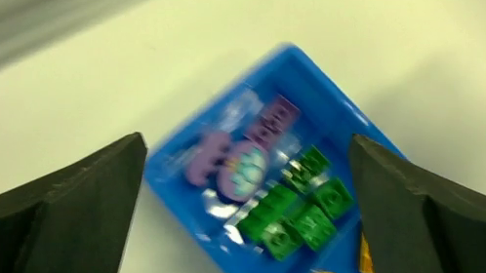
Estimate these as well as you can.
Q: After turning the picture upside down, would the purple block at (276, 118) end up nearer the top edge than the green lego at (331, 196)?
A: no
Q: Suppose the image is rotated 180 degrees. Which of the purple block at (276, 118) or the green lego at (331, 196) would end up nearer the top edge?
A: the green lego
